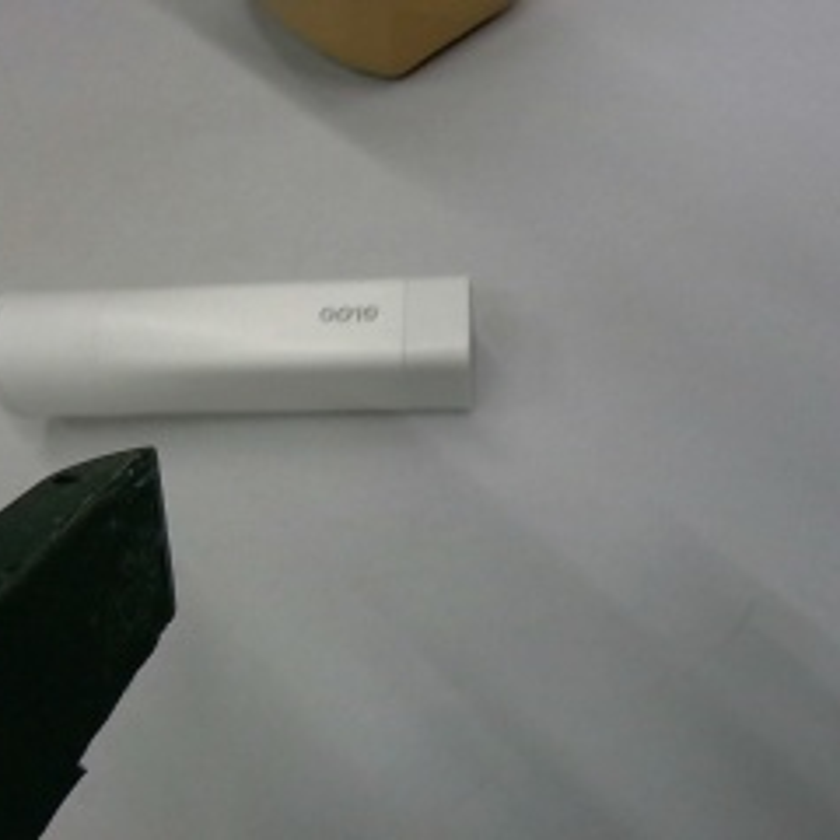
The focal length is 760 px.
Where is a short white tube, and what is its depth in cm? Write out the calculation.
Position in the image: (232, 344)
Endpoints: (225, 288), (228, 411)
Apparent size = sqrt((228 - 225)**2 + (411 - 288)**2) = 123 px
Real size ~ 2.3 cm
Distance from the camera = focal length * real size / apparent size = 760 * 2.3 / 123 = 14.2 cm
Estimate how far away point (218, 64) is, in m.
0.199
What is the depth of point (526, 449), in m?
0.143
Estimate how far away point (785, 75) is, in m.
0.182
